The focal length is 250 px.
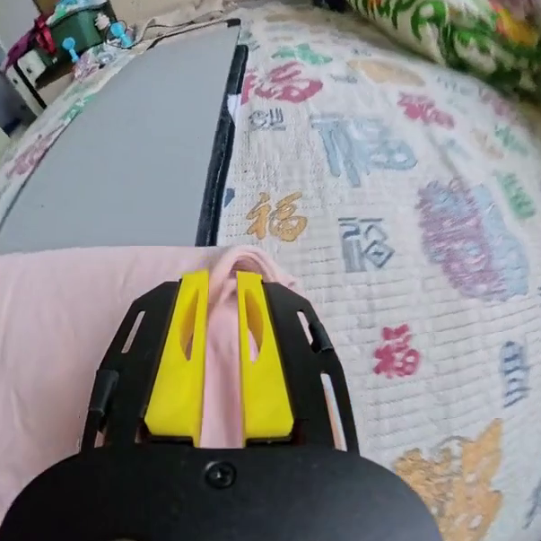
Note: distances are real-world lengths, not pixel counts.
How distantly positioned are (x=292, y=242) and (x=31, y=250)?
405mm

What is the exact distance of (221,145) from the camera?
0.373 metres

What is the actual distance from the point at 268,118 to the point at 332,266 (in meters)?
0.307

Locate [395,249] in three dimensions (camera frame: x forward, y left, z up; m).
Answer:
(0.292, -0.152, 0.025)

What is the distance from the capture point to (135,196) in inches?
12.64

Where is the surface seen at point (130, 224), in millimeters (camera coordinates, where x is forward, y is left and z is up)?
(296, 182, 63)

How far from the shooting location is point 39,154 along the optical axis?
1.657 ft

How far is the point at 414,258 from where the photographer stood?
0.938 feet

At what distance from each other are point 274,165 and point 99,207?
0.899 ft

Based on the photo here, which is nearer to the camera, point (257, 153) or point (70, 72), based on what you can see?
point (257, 153)

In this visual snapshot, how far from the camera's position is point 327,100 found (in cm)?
45.4

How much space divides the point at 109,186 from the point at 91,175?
0.075m

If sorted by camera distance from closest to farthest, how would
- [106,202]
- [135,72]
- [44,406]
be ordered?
[44,406]
[106,202]
[135,72]

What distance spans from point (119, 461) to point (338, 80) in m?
0.710

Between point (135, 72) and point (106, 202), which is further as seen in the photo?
point (135, 72)

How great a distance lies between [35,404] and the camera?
0.603 feet

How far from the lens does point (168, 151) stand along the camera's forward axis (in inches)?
14.55

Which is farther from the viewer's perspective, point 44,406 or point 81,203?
point 81,203

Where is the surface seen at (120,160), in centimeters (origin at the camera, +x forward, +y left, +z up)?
(37.2, 25.8, 20.2)

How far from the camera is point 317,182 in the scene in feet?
1.120

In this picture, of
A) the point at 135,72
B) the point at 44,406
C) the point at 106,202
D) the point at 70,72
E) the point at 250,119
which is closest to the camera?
the point at 44,406

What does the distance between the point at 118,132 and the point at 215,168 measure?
297 millimetres

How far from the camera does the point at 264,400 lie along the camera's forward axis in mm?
66
